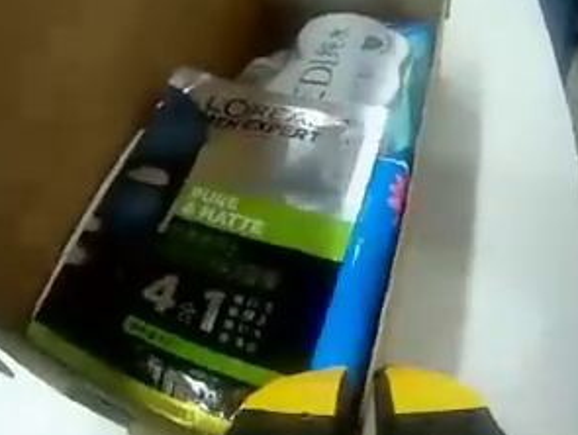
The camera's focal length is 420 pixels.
By my estimate, the surface at x=379, y=157 is 17.9 cm from the camera.
Looking at the surface at x=369, y=206 and the surface at x=449, y=91, the camera sits closer to the surface at x=369, y=206.
The camera sees the soft black-and-green packet at x=226, y=251 at a depth of 16.3 cm.
The distance from the camera to the surface at x=398, y=28 comes out to 24.3 cm.
